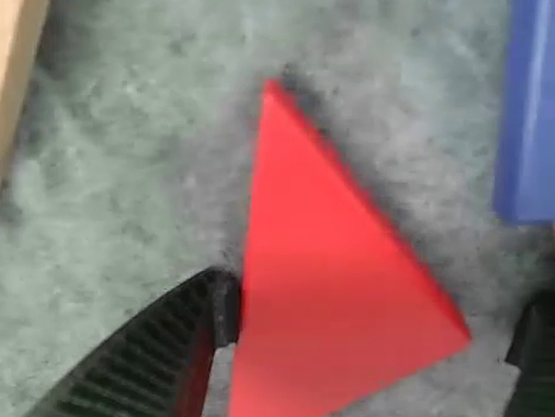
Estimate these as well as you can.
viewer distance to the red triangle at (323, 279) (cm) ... 11.2
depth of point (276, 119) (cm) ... 9.9
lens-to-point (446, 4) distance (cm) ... 9.4
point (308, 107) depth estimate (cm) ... 10.4
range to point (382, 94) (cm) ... 10.3
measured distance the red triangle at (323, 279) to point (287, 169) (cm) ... 2.5
